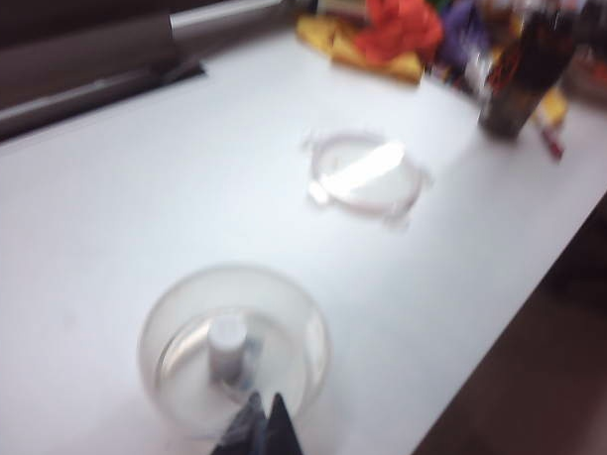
Query: Is it the spot at (460,365) or the spot at (565,375) that's farther from the camera? Use a full sentence.
Result: For the spot at (460,365) versus the spot at (565,375), the deeper object is the spot at (565,375).
Query: If I'm looking through this camera, how far away is the spot at (215,199)? Use a full sentence.
Result: The distance from the camera to the spot at (215,199) is 552 millimeters.
Query: Check the photo: how much farther is the spot at (420,195) than the spot at (199,253)? Use a full sentence.
Result: The front-to-back separation from the spot at (199,253) back to the spot at (420,195) is 130 millimeters.
